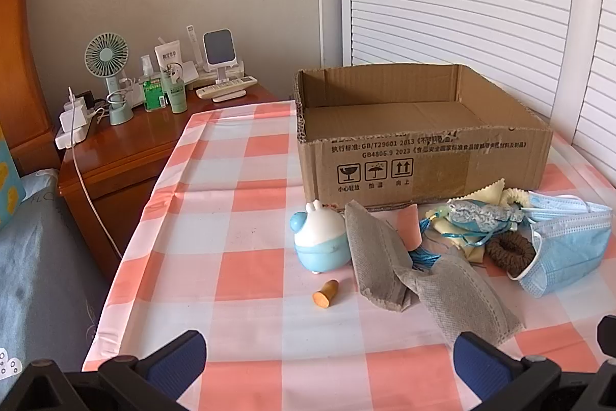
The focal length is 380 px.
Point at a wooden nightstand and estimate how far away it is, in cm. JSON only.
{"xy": [121, 160], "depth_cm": 59.7}
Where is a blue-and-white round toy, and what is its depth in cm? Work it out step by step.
Position in the image: (322, 243)
Edge pixels: (312, 202), (328, 271)
Size in the image = √((328 − 312)² + (271 − 202)²) = 71 px
Real size ≈ 5.3 cm
Distance = focal length × real size ÷ size in the image = 380 × 5.3 ÷ 71 = 28.4 cm
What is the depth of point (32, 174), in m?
0.634
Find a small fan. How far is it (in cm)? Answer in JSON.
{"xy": [106, 52], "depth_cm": 63.7}
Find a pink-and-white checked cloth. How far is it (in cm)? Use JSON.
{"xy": [211, 264], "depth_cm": 31.6}
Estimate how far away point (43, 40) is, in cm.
64.5
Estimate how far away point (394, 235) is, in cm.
29.9
